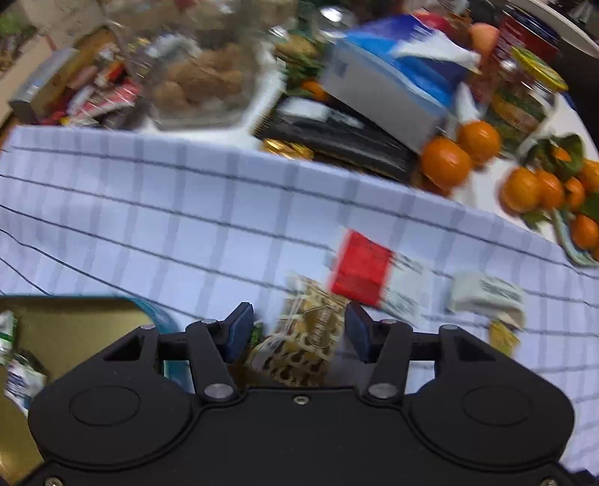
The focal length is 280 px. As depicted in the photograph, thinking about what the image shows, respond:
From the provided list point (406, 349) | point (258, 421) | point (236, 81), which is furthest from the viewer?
point (236, 81)

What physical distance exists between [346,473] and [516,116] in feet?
0.984

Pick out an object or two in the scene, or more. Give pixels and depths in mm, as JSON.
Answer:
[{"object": "red-and-white packet", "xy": [363, 269], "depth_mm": 178}, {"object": "white sesame-crisp packet", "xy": [483, 295], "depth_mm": 163}, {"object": "gold-and-brown patterned snack packet", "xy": [300, 344], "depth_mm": 144}, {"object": "gold tin", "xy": [75, 325], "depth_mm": 169}, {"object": "small yellow candy", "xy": [504, 337], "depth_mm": 159}]

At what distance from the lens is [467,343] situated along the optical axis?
7.8 cm

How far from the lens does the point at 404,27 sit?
0.190 m

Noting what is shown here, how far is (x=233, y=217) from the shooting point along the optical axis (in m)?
0.196

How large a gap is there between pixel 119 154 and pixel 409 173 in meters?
0.233

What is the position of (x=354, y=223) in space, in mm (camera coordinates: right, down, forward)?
(36, -14, 190)

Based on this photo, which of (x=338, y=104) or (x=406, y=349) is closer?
(x=406, y=349)

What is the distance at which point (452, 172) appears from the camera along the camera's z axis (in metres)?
0.182

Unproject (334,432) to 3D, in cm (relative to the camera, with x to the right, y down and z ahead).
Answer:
(0.7, 3.9, 4.8)

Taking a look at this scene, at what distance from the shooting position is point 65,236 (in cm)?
19.1

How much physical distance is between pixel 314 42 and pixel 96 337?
0.357 m

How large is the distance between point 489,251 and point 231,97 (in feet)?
0.864

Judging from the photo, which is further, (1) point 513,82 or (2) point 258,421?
(1) point 513,82

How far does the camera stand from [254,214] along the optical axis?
0.639 feet

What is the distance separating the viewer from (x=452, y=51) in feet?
0.650

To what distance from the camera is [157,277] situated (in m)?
0.191
